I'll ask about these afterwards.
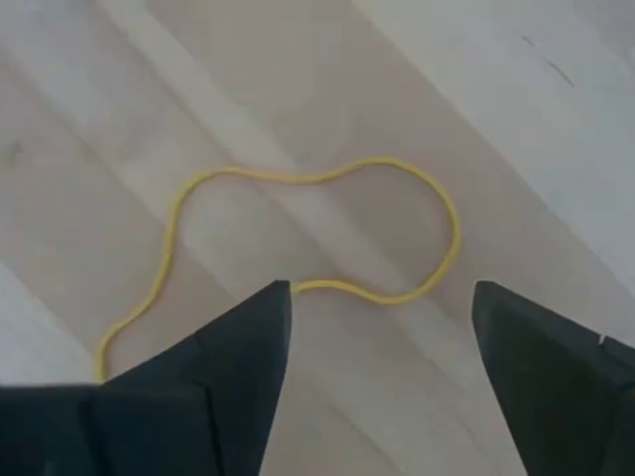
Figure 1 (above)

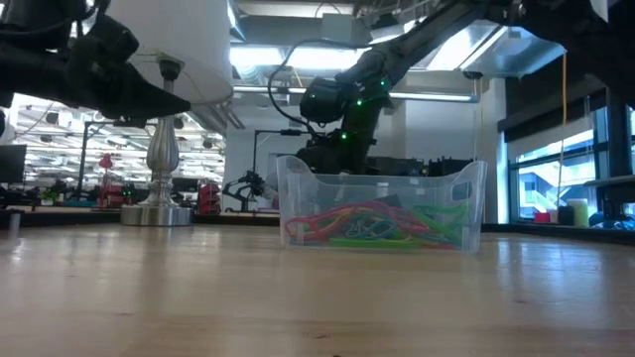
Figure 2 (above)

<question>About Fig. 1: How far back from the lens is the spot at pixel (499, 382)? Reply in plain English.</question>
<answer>The camera's distance to the spot at pixel (499, 382) comes out to 3.6 inches.</answer>
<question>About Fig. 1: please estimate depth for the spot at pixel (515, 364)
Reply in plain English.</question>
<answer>The estimated depth of the spot at pixel (515, 364) from the camera is 3.3 inches.</answer>
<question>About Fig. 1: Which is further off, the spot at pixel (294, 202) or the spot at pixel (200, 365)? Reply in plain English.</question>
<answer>Comparing the spot at pixel (294, 202) with the spot at pixel (200, 365), the object at greater depth is the spot at pixel (294, 202).</answer>
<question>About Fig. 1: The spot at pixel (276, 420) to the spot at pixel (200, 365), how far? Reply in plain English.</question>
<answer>The real-world distance between the spot at pixel (276, 420) and the spot at pixel (200, 365) is approximately 3.4 inches.</answer>
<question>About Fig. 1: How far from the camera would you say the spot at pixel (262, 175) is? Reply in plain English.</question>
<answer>Measured from the camera, the spot at pixel (262, 175) is 5.5 inches away.</answer>
